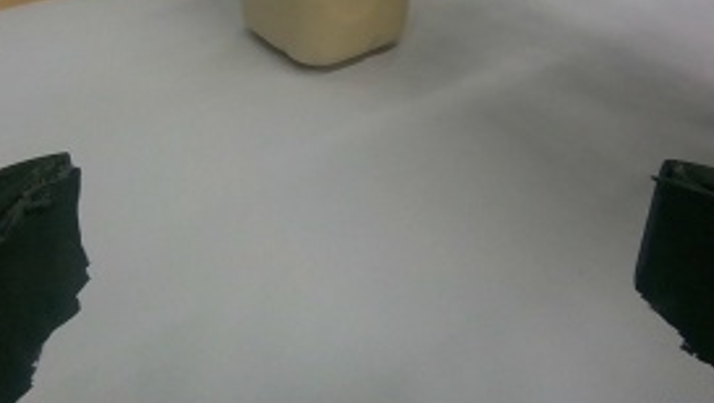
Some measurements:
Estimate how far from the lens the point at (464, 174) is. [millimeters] 271mm
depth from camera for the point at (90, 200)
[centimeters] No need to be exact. 24cm
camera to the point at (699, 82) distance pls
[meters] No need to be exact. 0.35m
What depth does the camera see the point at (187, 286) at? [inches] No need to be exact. 8in
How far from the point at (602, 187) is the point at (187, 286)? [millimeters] 192mm
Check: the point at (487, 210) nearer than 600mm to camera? yes
